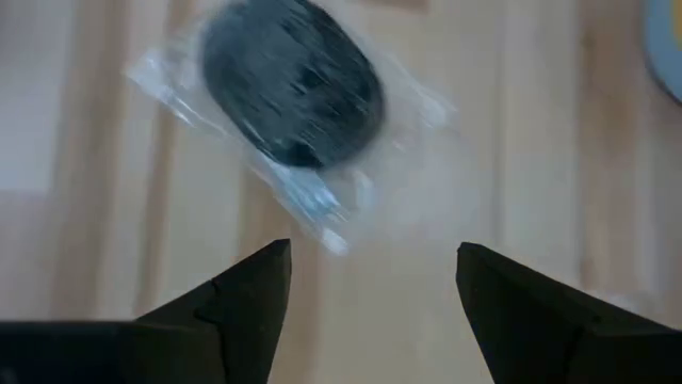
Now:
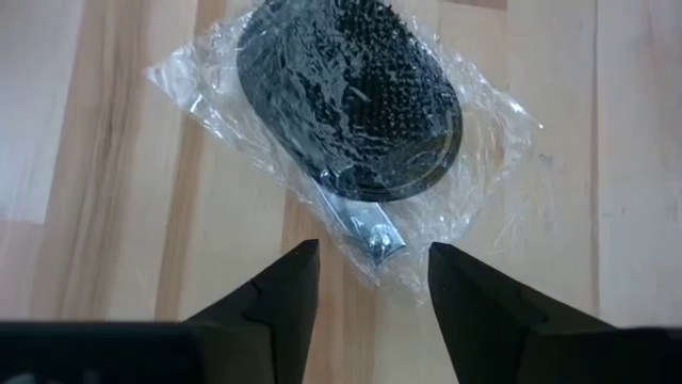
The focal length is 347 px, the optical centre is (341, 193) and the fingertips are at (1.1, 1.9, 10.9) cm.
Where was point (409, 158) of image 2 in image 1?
[342, 136]
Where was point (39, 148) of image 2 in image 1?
[40, 140]
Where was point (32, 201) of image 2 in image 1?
[35, 185]
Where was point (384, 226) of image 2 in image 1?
[322, 190]
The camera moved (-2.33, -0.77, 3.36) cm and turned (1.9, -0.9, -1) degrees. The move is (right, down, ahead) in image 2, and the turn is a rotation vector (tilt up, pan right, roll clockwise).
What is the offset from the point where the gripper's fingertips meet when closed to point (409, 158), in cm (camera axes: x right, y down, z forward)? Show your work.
Same point in image 1: (342, 136)
Lens distortion: small
Corrected for the turn = (342, 136) rotated by (-1.9, 0.9, 1) degrees = (348, 148)
Shift in x = 348 - 409 = -61 px
Pixels from centre = 348 - 341 = 7 px
Depth = (focal length * move right - pixels from centre * move ahead) / shift = (347 * (-2.33) - 7 * 3.36) / (-61) = (-808.51 - 23.52) / (-61) = -832.03 / (-61) = 13.6 cm
Right of the camera = (x - centre x) * depth / focal length = (409 - 341) * 13.6 / 347 = 2.7 cm
Down from the camera = (y - centre y) * depth / focal length = (158 - 193) * 13.6 / 347 = -1.4 cm
From the fingertips = (right, down, depth) - fingertips = (2.7, -1.4, 13.6) - (1.1, 1.9, 10.9) = (1.6, -3.3, 2.7) cm
Between the fingers? no
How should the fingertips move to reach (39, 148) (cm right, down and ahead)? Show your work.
Same point in image 1: (40, 140)
Lens distortion: small
Corrected for the turn = (40, 140) rotated by (-1.9, 0.9, 1) degrees = (52, 147)
Shift in x = 52 - 39 = 13 px
Pixels from centre = 52 - 341 = -289 px
Depth = (focal length * move right - pixels from centre * move ahead) / shift = (347 * (-2.33) - (-289) * 3.36) / 13 = (-808.51 - (-971.04)) / 13 = 162.53 / 13 = 12.5 cm
Right of the camera = (x - centre x) * depth / focal length = (39 - 341) * 12.5 / 347 = -10.9 cm
Down from the camera = (y - centre y) * depth / focal length = (148 - 193) * 12.5 / 347 = -1.6 cm
From the fingertips = (right, down, depth) - fingertips = (-10.9, -1.6, 12.5) - (1.1, 1.9, 10.9) = (-12.0, -3.5, 1.6) cm
Between the fingers? no
